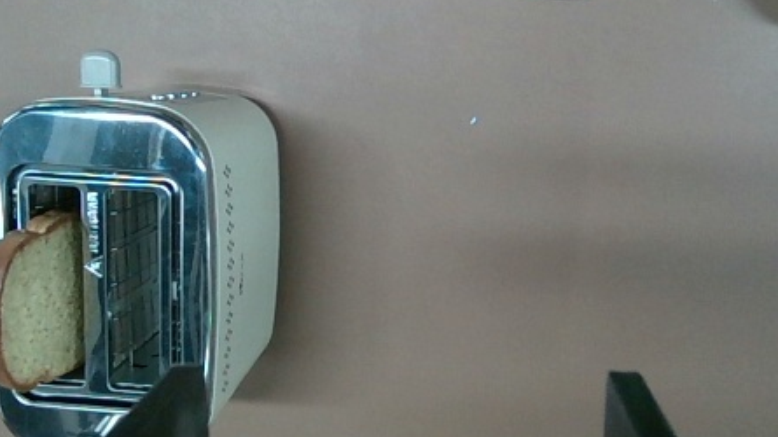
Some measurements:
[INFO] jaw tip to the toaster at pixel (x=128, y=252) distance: 15 inches
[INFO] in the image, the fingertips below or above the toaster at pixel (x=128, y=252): below
